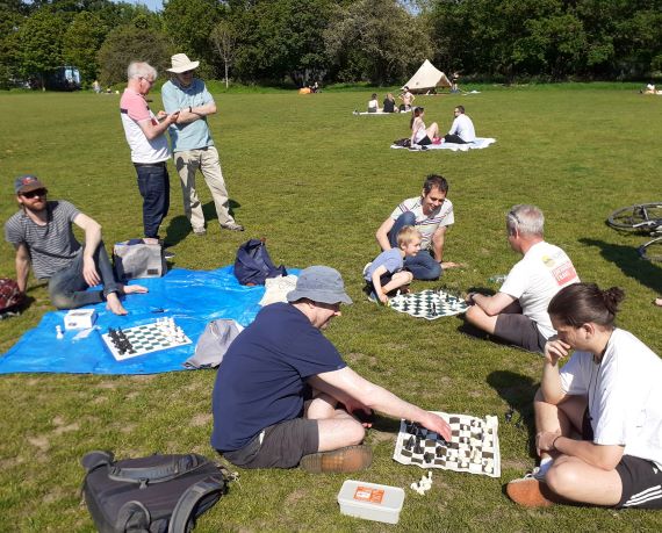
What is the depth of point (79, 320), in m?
6.566
